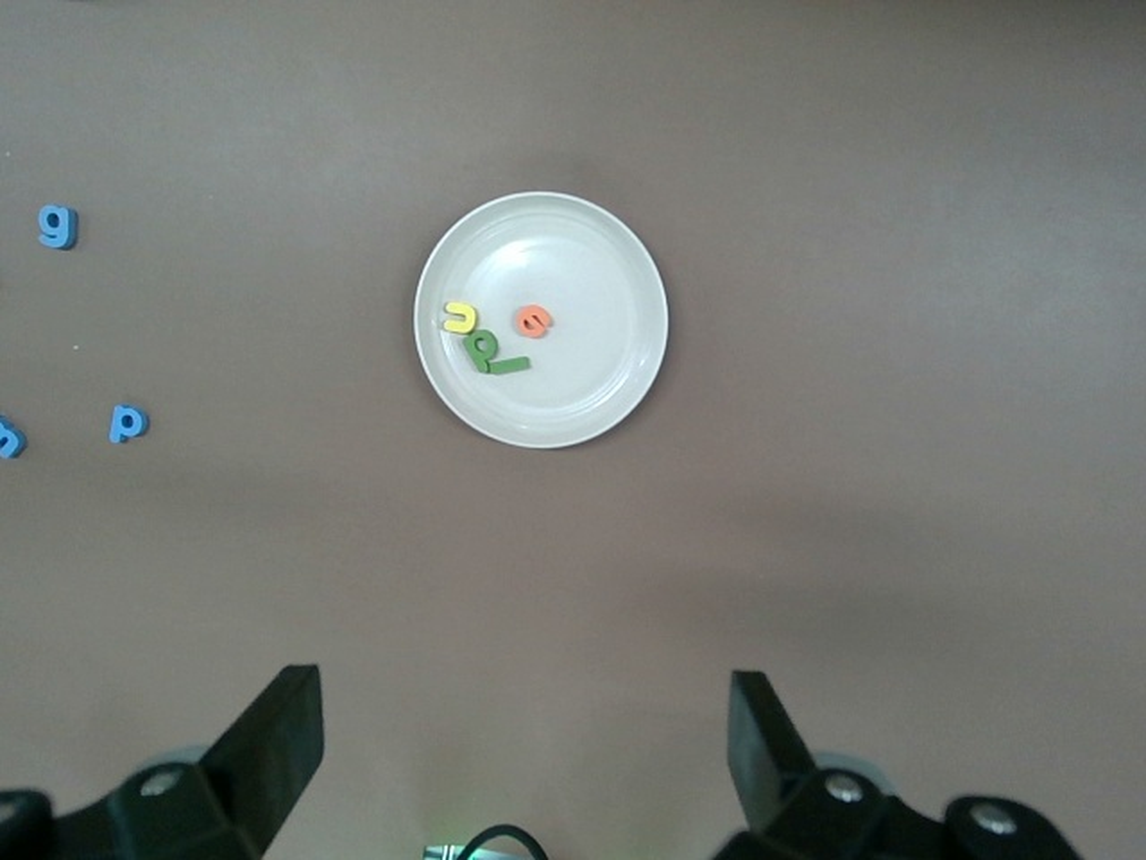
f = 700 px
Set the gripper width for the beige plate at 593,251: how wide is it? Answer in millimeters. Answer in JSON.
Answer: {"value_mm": 200}
